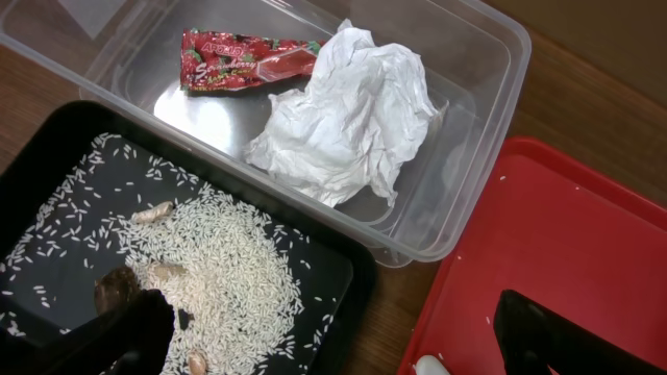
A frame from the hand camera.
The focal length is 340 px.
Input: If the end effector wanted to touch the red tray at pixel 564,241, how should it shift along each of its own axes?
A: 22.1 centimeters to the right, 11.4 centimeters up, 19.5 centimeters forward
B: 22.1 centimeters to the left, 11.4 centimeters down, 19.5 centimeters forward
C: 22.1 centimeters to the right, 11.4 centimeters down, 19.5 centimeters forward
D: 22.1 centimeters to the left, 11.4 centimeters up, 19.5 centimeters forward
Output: C
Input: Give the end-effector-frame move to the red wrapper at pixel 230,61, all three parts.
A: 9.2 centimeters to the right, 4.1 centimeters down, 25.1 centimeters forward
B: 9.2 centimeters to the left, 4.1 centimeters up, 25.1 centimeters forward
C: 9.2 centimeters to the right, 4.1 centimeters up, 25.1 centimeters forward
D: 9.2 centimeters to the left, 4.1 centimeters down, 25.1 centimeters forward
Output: B
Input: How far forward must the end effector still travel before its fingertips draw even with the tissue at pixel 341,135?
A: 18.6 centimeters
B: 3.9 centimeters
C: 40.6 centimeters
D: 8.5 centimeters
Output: A
